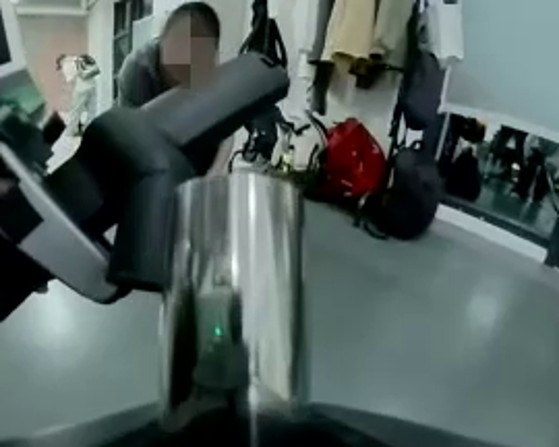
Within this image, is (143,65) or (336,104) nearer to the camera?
(143,65)

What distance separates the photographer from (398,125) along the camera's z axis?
1.55 metres

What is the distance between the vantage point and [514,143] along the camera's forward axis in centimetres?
165.9

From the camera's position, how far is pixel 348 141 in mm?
1564

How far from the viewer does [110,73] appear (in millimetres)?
5641

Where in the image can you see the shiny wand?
[232,284]

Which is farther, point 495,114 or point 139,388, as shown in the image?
point 495,114

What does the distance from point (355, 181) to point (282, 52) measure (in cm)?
120.7

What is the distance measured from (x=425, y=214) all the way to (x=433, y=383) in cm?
98.2

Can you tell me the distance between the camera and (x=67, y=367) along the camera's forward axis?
0.53 m

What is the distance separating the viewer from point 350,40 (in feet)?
4.38

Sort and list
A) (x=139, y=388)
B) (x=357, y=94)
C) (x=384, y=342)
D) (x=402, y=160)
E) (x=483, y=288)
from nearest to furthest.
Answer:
1. (x=139, y=388)
2. (x=384, y=342)
3. (x=483, y=288)
4. (x=402, y=160)
5. (x=357, y=94)

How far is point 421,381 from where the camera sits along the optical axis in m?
0.68

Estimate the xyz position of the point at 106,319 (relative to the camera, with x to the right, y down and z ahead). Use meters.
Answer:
(-0.440, 0.245, 0.701)

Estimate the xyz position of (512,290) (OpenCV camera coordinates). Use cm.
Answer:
(101.4, 27.2, 119.4)

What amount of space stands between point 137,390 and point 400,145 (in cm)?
160.5

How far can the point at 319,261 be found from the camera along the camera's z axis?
1187mm

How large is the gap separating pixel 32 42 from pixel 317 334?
307.13 inches
